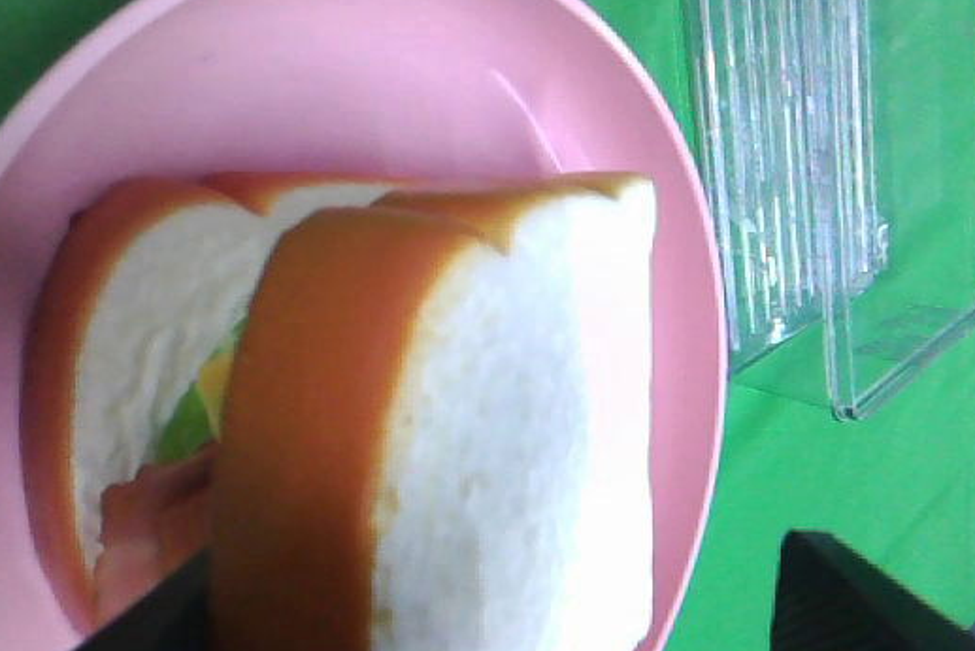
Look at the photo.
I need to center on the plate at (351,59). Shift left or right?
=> left
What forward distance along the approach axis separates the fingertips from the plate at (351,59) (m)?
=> 0.101 metres
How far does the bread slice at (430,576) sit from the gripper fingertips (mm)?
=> 23 millimetres
